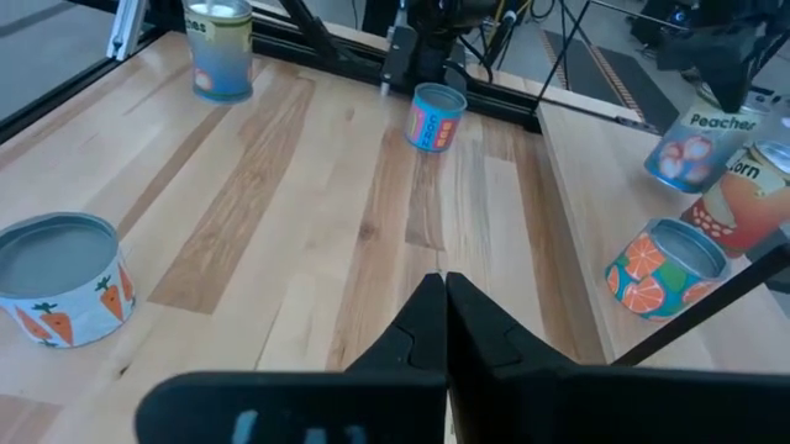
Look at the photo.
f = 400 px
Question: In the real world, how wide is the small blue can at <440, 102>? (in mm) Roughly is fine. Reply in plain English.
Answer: 60 mm or so.

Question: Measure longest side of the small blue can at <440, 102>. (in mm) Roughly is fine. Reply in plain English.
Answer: It comes to about 86 mm.

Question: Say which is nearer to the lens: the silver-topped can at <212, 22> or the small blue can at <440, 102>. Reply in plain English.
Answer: The silver-topped can.

